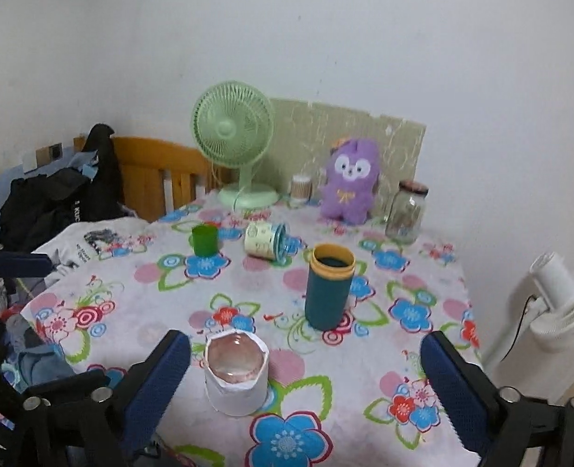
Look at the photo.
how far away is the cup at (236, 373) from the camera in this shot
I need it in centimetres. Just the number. 23.8
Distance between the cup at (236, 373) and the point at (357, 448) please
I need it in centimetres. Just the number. 15.0
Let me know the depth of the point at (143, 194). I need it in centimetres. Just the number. 107.2
